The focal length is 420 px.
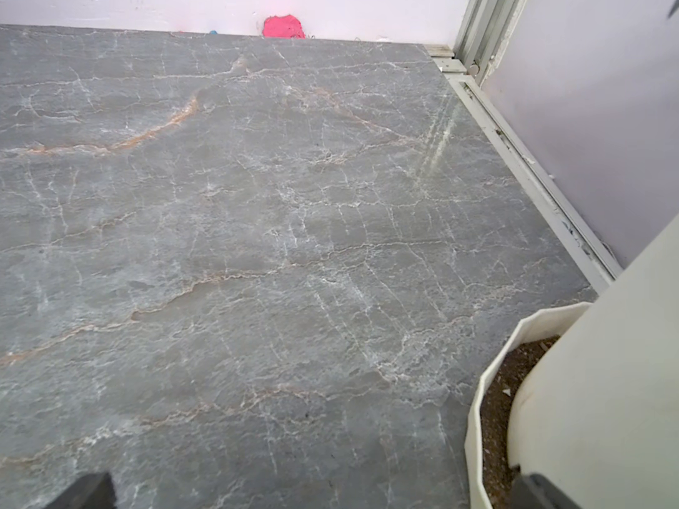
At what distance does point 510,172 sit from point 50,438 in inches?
12.10

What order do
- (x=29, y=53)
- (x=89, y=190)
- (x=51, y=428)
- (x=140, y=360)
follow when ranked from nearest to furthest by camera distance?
(x=51, y=428) → (x=140, y=360) → (x=89, y=190) → (x=29, y=53)

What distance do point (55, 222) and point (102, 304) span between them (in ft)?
0.193

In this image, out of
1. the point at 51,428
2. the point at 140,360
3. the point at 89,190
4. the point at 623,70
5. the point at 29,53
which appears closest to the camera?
the point at 51,428

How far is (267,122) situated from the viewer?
0.299 m

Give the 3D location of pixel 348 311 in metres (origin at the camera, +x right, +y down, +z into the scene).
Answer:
(0.004, 0.027, 0.209)

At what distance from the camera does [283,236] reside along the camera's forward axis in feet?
0.765

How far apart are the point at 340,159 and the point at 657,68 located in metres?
0.250

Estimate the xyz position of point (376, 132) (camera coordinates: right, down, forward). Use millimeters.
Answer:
(26, -84, 317)

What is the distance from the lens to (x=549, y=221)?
28.7cm

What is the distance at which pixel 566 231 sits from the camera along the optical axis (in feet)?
0.926

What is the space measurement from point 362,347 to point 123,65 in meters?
0.274

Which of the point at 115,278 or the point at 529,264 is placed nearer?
the point at 115,278

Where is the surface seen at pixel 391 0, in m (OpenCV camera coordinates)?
(0.045, -0.210, 0.384)

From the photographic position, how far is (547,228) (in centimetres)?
28.1

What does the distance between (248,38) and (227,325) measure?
283mm

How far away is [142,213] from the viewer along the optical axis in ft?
0.733

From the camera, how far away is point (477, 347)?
0.211 meters

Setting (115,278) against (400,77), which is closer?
(115,278)

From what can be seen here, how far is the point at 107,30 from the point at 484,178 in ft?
1.061

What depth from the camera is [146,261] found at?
204 mm

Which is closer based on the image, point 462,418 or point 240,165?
point 462,418

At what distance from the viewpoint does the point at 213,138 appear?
276 mm
